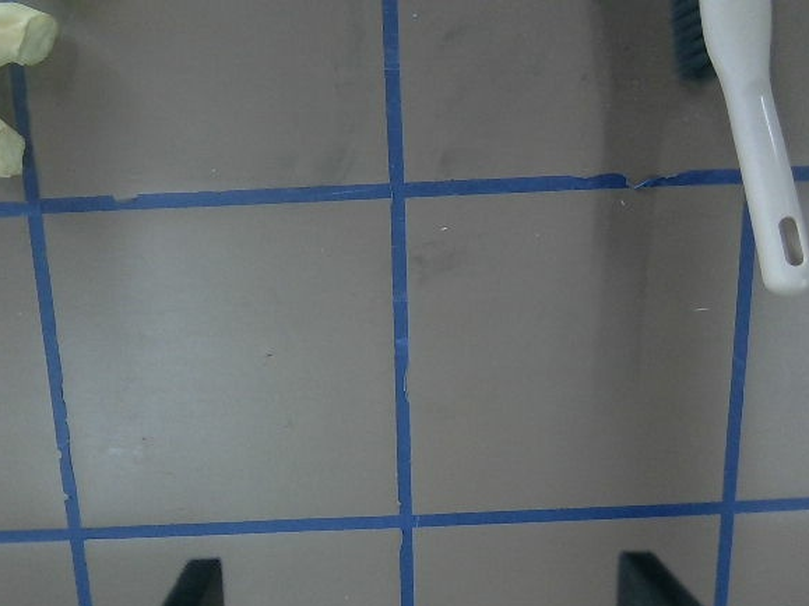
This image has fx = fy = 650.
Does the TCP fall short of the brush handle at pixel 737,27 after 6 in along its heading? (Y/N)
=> Y
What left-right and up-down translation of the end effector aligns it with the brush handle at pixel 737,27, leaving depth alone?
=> 7.7 in to the right, 8.4 in up
